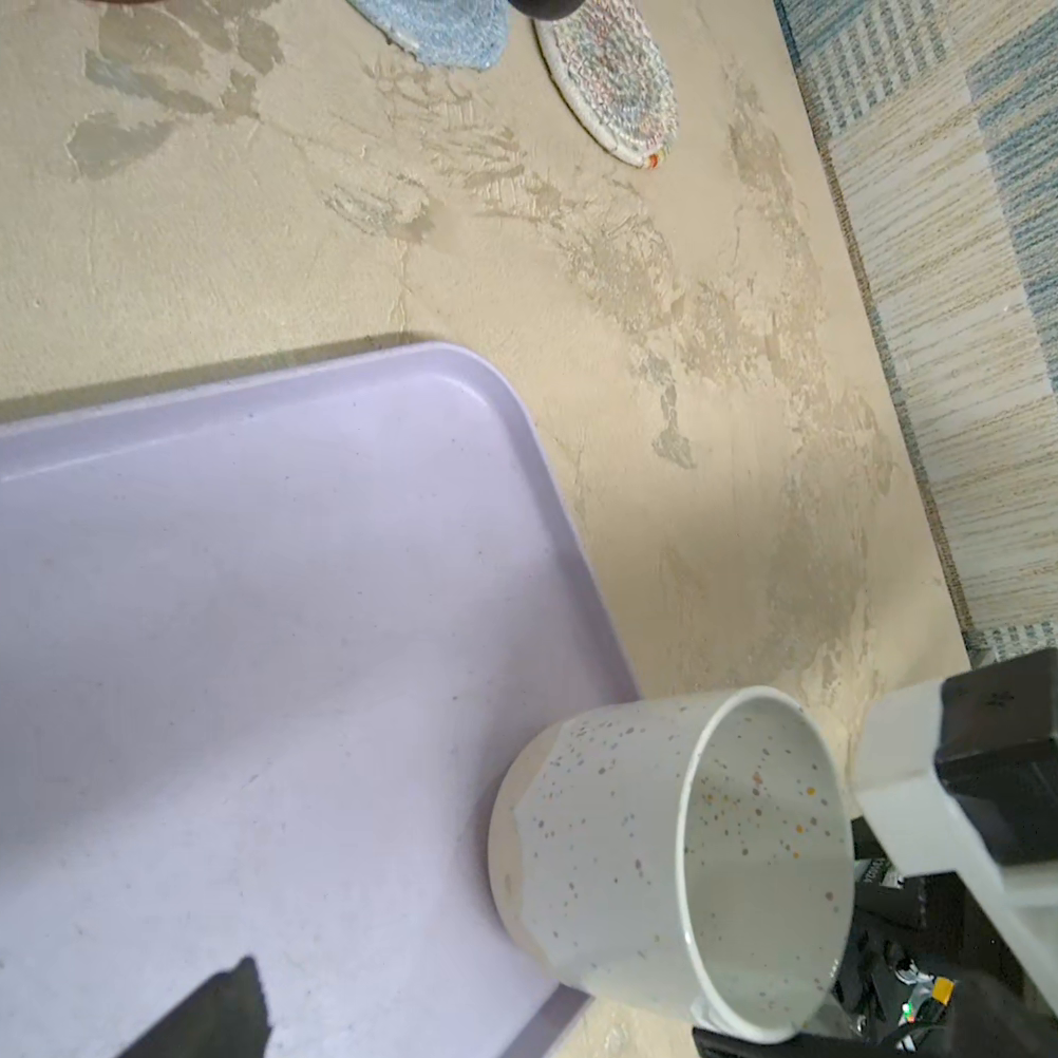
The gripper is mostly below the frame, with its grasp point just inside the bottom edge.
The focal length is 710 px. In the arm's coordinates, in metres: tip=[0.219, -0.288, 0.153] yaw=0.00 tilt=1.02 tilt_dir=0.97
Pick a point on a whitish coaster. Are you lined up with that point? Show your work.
Whitish coaster: pixel (606, 82)
Going straight down, the gripper lands at: (243, 943)
Error right in the picture ≈ 0.117 m
Error up in the picture ≈ 0.378 m
Picture right, in the arm's axes = (cos(yaw), sin(yaw)) = (cos(0.00), sin(0.00)) = (1.000, 0.000)
Picture up, in the arm's axes = (-sin(yaw), cos(yaw)) = (0.000, 1.000)
Move = error right * picture right + error up * picture up = 0.117 * (1.000, 0.000) + 0.378 * (0.000, 1.000) = (0.117, 0.378) m
New position = tip + move = (0.219, -0.288) + (0.117, 0.378) = (0.336, 0.090) m
Distance to move = sqrt(0.117^2 + 0.378^2) = 0.396 m
Lined up (within 0.02 m)? 0.396 >= 0.02, so no
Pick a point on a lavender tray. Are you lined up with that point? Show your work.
Lavender tray: pixel (12, 656)
Going straight down, the gripper lands at: (243, 943)
Error right in the picture ≈ -0.061 m
Error up in the picture ≈ 0.062 m
Picture right, in the arm's axes = (cos(yaw), sin(yaw)) = (cos(0.00), sin(0.00)) = (1.000, 0.000)
Picture up, in the arm's axes = (-sin(yaw), cos(yaw)) = (0.000, 1.000)
Move = error right * picture right + error up * picture up = -0.061 * (1.000, 0.000) + 0.062 * (0.000, 1.000) = (-0.061, 0.062) m
New position = tip + move = (0.219, -0.288) + (-0.061, 0.062) = (0.158, -0.226) m
Distance to move = sqrt((-0.061)^2 + 0.062^2) = 0.087 m
Lined up (within 0.02 m)? 0.087 >= 0.02, so no
